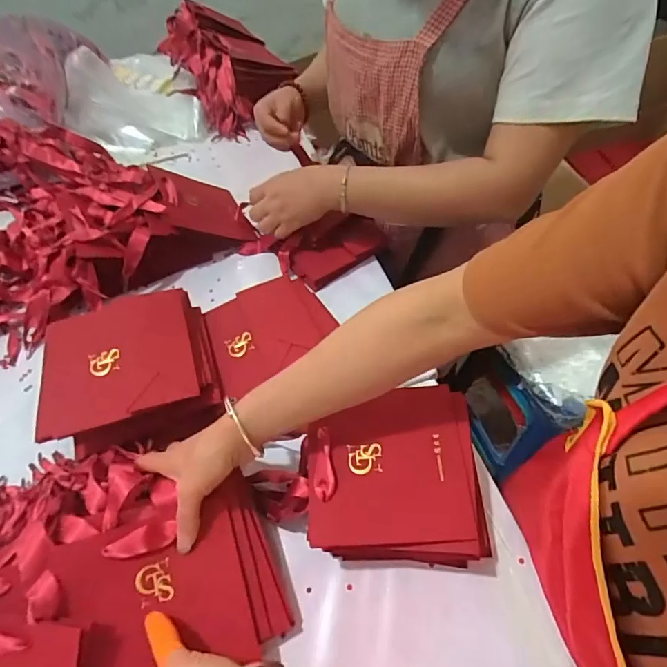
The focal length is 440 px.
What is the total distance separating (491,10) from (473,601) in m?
0.59

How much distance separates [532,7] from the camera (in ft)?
1.46

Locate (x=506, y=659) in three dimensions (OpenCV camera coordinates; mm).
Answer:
(150, 283, 385)

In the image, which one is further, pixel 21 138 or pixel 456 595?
pixel 21 138

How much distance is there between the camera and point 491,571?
41.9 cm

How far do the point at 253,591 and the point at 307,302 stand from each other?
314mm

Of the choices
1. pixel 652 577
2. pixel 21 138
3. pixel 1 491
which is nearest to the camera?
pixel 652 577

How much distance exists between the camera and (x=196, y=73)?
88.7cm

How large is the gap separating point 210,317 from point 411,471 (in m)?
0.30

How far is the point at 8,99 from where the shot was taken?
69.5cm

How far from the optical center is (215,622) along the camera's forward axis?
0.37 metres

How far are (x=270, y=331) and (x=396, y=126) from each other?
0.31 metres

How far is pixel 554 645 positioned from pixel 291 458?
0.29 meters

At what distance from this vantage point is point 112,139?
0.82m

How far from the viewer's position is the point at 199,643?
362mm

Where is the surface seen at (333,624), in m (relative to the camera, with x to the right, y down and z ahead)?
(0.000, 0.262, 0.401)

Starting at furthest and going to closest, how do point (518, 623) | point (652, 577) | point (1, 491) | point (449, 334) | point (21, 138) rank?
point (21, 138) > point (1, 491) > point (518, 623) > point (449, 334) > point (652, 577)

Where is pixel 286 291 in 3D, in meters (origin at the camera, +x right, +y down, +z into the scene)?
(-0.058, -0.053, 0.555)

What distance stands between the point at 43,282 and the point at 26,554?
34.2cm

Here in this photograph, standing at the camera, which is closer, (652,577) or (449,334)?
(652,577)

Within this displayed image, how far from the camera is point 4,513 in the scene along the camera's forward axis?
428mm

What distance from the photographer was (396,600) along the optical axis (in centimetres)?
41.2

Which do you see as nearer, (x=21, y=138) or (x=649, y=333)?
(x=649, y=333)
